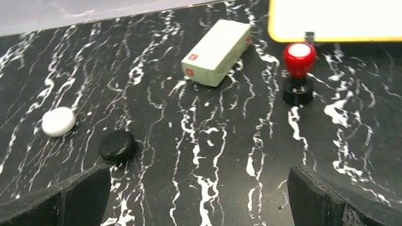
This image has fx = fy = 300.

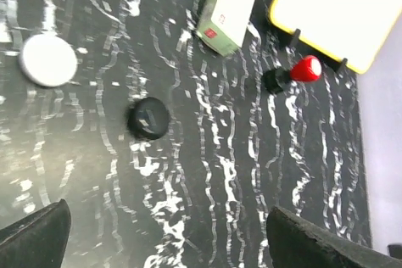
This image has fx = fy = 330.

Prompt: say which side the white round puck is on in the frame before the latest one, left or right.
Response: left

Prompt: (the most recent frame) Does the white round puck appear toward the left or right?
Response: left

